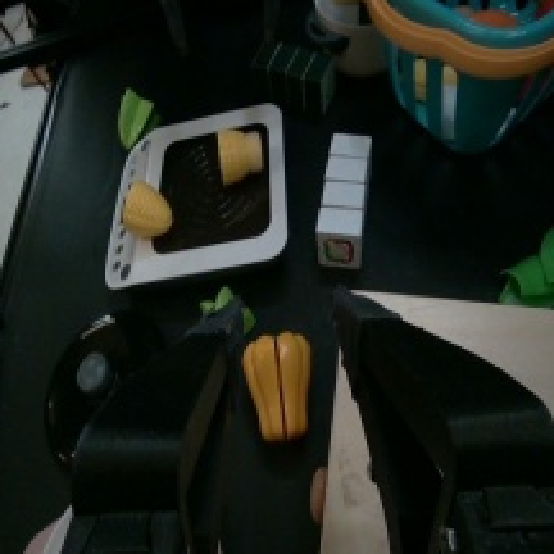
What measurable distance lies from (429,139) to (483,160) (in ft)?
0.181

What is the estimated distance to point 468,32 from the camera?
0.958 ft

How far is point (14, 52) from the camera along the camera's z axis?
599mm

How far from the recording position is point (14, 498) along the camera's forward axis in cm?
33.4

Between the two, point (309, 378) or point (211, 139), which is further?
point (211, 139)

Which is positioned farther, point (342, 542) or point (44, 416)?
point (44, 416)

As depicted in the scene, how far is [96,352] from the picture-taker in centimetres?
35.3

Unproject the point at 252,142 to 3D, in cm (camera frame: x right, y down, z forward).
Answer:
(-2.4, -9.8, 38.8)

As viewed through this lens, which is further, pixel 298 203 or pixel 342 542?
pixel 298 203

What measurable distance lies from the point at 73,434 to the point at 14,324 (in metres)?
0.141

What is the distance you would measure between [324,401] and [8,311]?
1.116ft

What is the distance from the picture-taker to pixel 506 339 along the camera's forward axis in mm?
216

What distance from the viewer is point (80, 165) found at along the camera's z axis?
504 mm

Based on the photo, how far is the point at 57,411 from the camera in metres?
0.352

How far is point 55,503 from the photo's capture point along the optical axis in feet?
1.071

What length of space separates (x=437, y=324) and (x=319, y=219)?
0.153m

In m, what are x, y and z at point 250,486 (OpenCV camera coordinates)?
(-0.021, 0.119, 0.309)

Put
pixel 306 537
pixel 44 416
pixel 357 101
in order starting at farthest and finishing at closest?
pixel 357 101 → pixel 44 416 → pixel 306 537

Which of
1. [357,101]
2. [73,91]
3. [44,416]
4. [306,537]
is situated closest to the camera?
[306,537]

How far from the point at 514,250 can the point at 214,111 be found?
13.86 inches

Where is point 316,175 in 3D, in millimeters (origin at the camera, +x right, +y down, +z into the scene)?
(42, -81, 429)

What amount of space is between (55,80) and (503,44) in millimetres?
599

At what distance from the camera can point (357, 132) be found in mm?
448
